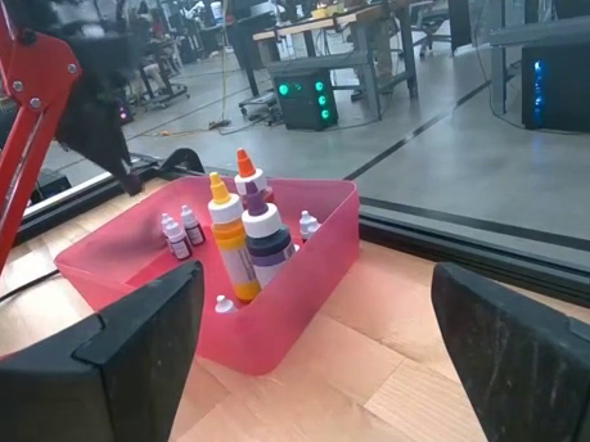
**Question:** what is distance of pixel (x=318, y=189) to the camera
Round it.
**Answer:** 0.4 m

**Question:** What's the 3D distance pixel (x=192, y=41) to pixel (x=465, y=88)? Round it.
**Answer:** 2.5 m

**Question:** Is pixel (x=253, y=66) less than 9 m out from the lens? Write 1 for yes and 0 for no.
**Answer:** 1

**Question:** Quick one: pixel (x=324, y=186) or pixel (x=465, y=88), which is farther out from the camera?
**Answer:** pixel (x=465, y=88)

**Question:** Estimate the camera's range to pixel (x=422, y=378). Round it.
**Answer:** 0.3 m

